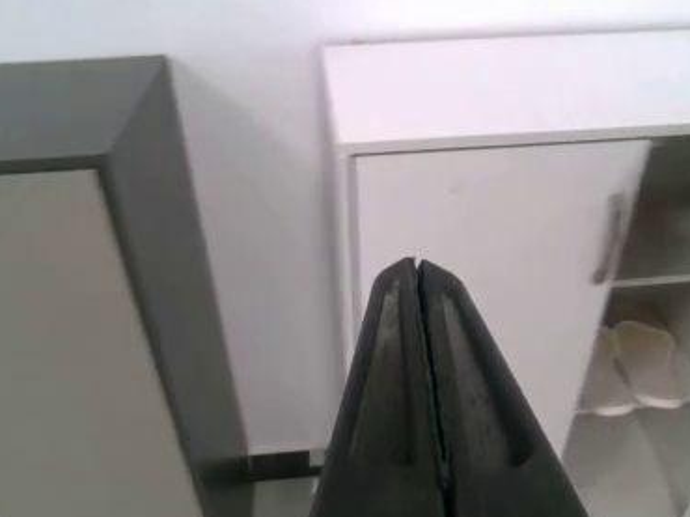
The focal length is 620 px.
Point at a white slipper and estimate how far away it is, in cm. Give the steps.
Position in the image: (644, 344)
Opposite edges: (619, 368), (672, 361)
Span in pixels = sqrt((672 - 619)^2 + (368 - 361)^2) = 53 px
Actual span: about 6.6 cm
Depth = focal length * actual span / span in pixels = 620 * 6.6 / 53 = 77.2 cm
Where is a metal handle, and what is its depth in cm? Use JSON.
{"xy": [612, 232], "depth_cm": 46.8}
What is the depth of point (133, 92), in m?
0.49
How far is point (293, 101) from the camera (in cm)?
62.5
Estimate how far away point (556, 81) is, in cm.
49.4
